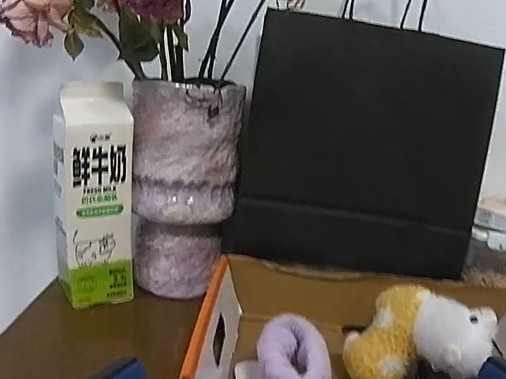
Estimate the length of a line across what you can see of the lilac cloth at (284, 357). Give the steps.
Physical size ≈ 5.4 cm
Opposite edges: (257, 357), (329, 357)
Size in the image = 329 - 257 = 72 px
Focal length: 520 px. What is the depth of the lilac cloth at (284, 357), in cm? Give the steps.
Depth = focal length * physical size / size in the image = 520 * 5.4 / 72 = 39.0 cm
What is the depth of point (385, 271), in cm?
56.3
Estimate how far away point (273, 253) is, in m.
0.56
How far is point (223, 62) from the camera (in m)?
0.60
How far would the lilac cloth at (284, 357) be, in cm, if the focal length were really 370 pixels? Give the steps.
Depth = focal length * physical size / size in the image = 370 * 5.4 / 72 = 27.8 cm
